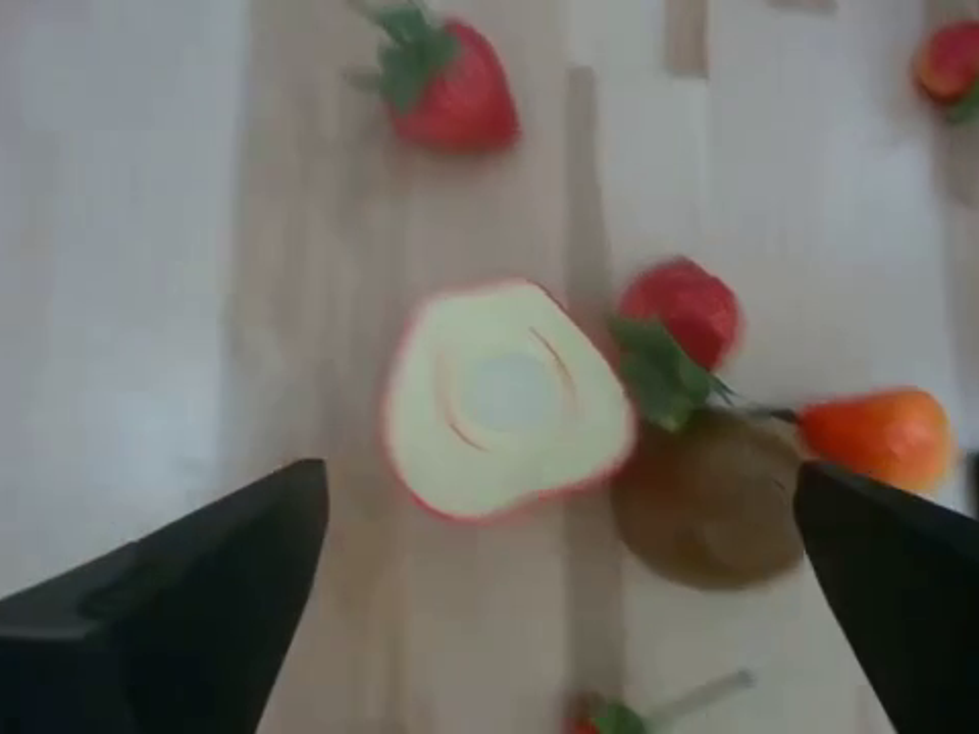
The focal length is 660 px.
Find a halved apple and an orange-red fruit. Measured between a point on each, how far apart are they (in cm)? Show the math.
Halved apple: at (506, 410), depth ~ 14.6 cm
Orange-red fruit: at (880, 431), depth ~ 16.6 cm
Difference in the image plane ~ 9.4 cm
Depth difference = 16.6 - 14.6 = 2.0 cm
Distance = sqrt(difference in the image plane**2 + depth difference**2) = sqrt(9.4**2 + 2.0**2) = 9.6 cm
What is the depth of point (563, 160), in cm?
18.8
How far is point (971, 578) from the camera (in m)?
0.071
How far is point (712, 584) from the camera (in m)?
0.159
